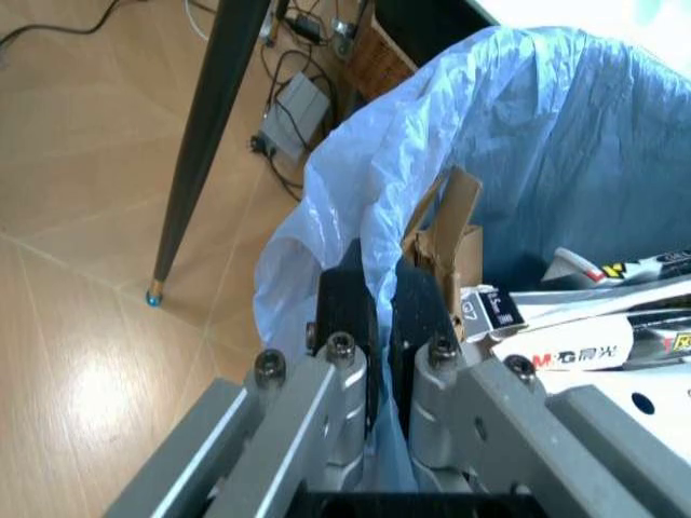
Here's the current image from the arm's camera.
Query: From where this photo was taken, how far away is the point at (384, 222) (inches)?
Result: 4.4 inches
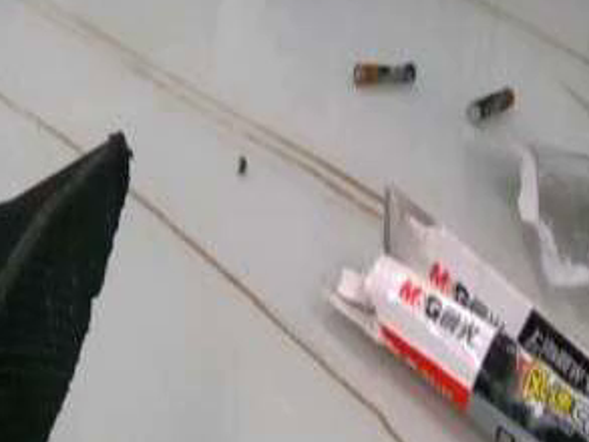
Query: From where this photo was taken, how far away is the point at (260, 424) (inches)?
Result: 7.6 inches
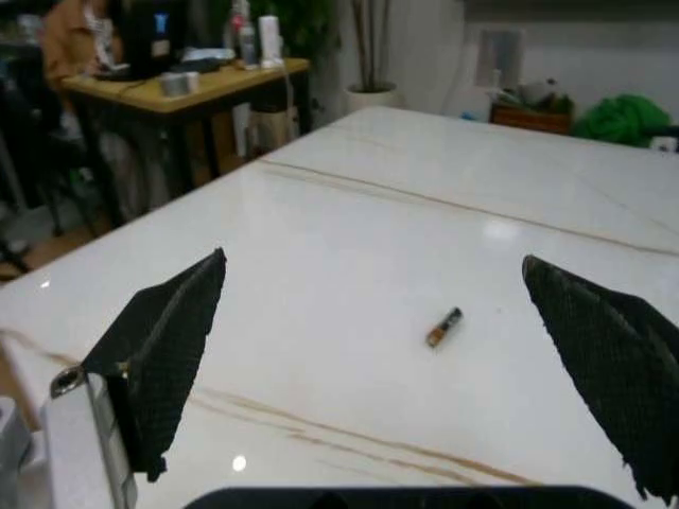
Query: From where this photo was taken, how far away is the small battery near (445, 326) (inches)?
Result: 11.5 inches
